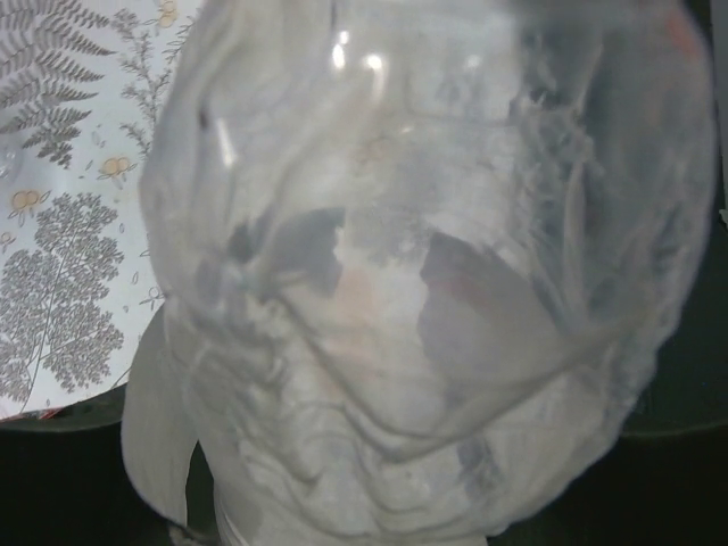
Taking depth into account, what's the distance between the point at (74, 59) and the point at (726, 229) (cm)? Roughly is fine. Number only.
44
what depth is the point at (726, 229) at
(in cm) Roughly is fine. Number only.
28
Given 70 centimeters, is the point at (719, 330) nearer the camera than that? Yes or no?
Yes.
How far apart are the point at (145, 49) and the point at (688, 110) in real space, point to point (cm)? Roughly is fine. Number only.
36
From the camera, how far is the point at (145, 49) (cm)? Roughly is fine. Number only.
29
